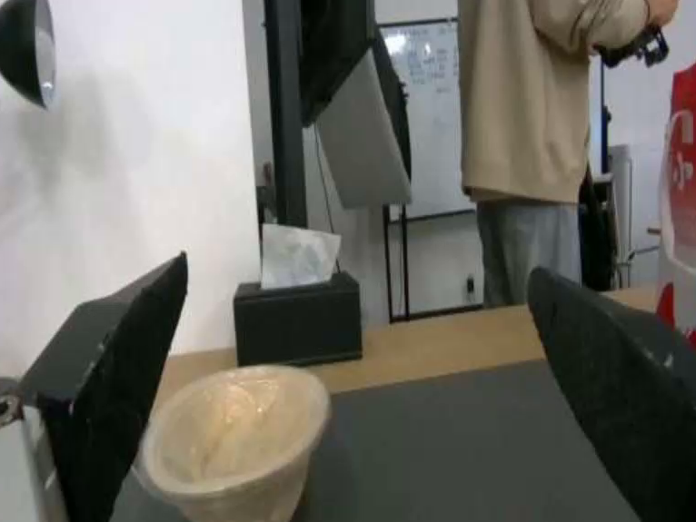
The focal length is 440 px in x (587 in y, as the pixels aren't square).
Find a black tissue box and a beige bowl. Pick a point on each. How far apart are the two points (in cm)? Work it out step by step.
Black tissue box: pixel (309, 324), depth ≈ 69.1 cm
Beige bowl: pixel (227, 449), depth ≈ 42.1 cm
Difference in the image plane ≈ 10.1 cm
Depth difference = 69.1 - 42.1 = 27.0 cm
Distance = sqrt(difference in the image plane^2 + depth difference^2) = sqrt(10.1^2 + 27.0^2) = 28.8 cm
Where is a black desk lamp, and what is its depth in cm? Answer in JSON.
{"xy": [9, 41], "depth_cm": 58.4}
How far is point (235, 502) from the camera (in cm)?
28.5
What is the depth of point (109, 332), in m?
0.090
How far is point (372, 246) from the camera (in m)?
3.117
